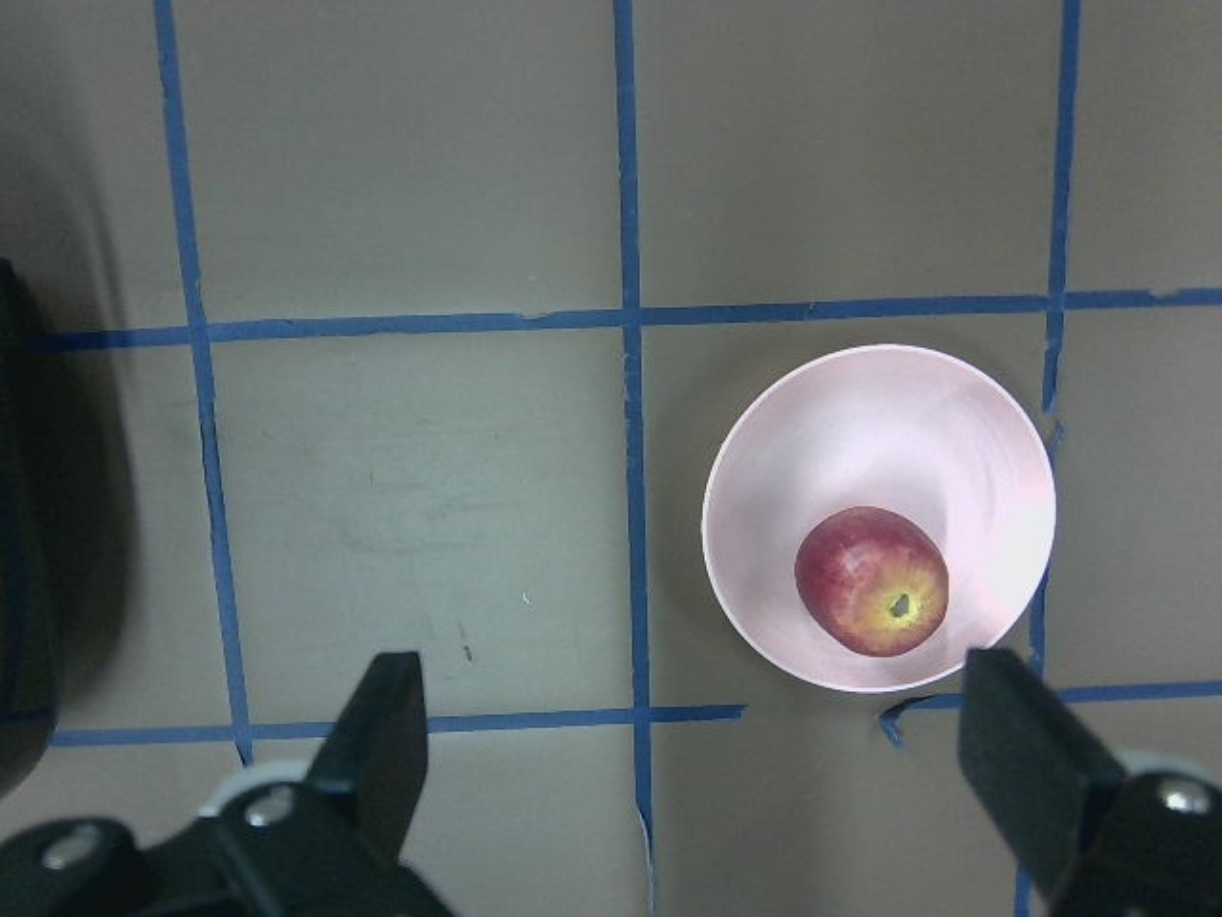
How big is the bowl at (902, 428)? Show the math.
Real span ≈ 19.6 cm
Edge pixels: (703, 517), (1054, 517)
Apparent span = 1054 - 703 = 351 px
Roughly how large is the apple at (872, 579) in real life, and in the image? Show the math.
Real span ≈ 7.9 cm
Edge pixels: (819, 525), (928, 635)
Apparent span = √((928 - 819)² + (635 - 525)²) = 155 px
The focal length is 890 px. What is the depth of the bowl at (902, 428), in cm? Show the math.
Distance = focal length · real span / apparent span = 890 · 19.6 / 351 = 49.7 cm
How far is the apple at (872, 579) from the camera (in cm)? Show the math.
Distance = focal length · real span / apparent span = 890 · 7.9 / 155 = 45.4 cm
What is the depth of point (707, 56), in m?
0.475
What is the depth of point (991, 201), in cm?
49.3
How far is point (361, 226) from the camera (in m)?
0.485
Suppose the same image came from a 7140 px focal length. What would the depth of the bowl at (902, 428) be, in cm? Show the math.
Distance = focal length · real span / apparent span = 7140 · 19.6 / 351 = 398.7 cm
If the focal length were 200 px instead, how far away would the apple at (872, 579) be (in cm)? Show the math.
Distance = focal length · real span / apparent span = 200 · 7.9 / 155 = 10.2 cm
